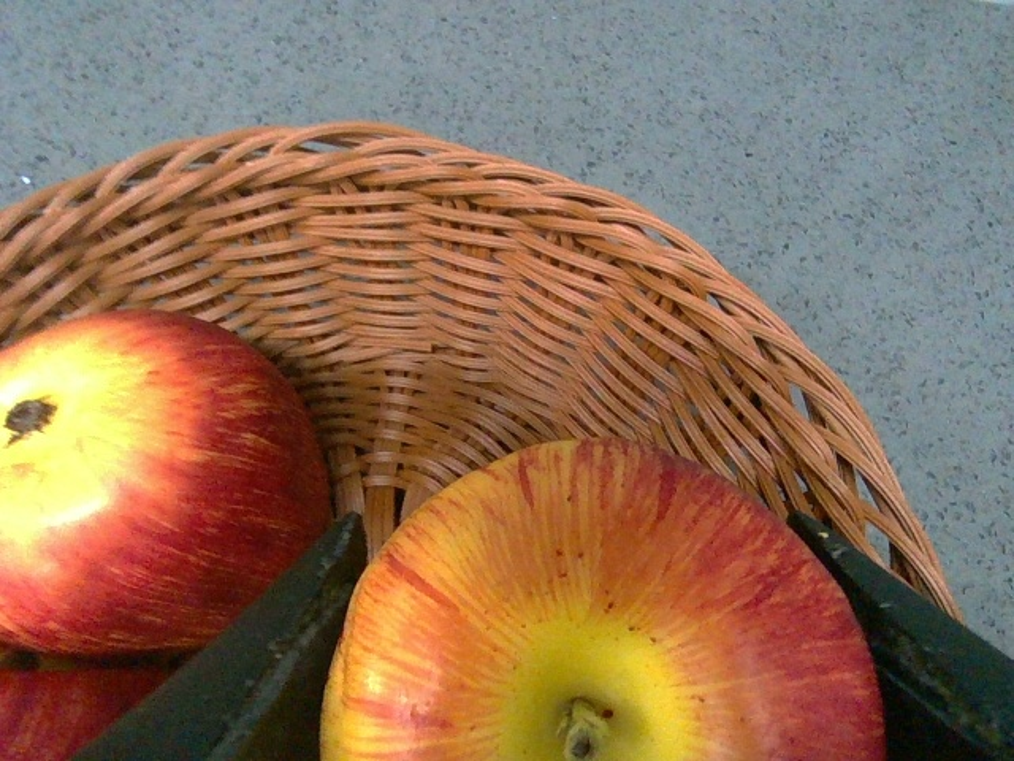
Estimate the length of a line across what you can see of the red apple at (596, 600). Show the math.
Physical span ≈ 5.6 cm
Endpoints: (352, 600), (846, 600)
Span in pixels = 846 - 352 = 494 px
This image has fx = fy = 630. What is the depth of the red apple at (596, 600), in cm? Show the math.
Depth = focal length * physical span / span in pixels = 630 * 5.6 / 494 = 7.1 cm
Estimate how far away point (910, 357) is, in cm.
21.1
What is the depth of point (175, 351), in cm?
11.8
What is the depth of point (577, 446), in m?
0.078
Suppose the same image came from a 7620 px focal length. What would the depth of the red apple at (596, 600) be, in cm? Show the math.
Depth = focal length * physical span / span in pixels = 7620 * 5.6 / 494 = 86.4 cm
